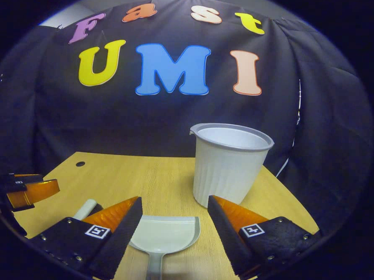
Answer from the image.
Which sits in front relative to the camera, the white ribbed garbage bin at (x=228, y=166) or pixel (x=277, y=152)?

The white ribbed garbage bin at (x=228, y=166)

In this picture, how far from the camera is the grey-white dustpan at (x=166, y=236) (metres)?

Around 0.245 metres

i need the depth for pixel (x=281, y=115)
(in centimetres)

Around 66.8 centimetres

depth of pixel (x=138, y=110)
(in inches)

Around 23.1 inches

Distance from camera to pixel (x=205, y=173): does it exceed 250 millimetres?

Yes

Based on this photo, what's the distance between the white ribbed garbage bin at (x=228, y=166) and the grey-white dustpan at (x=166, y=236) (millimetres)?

Around 249 millimetres

